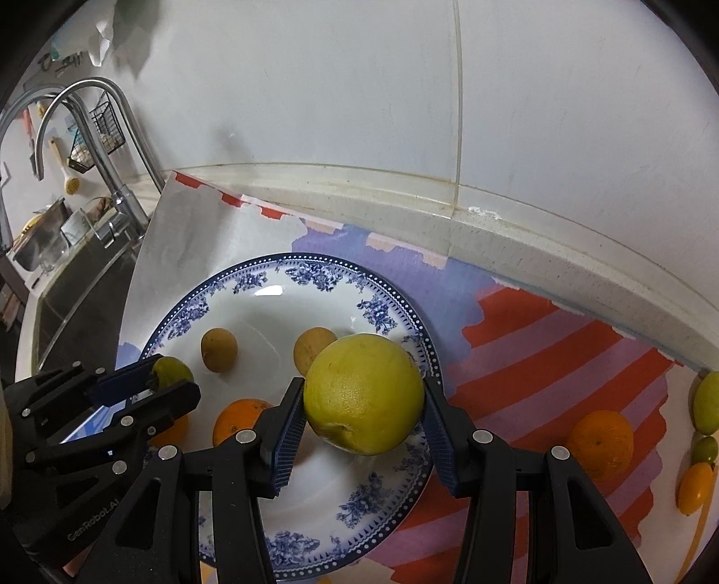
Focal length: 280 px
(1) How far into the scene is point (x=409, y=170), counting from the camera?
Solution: Approx. 172 mm
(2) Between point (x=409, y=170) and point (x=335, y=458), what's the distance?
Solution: Approx. 182 mm
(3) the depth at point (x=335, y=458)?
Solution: Approx. 124 mm
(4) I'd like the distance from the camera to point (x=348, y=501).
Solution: Approx. 107 mm
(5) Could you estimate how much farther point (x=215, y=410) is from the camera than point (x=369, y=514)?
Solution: Approx. 47 mm
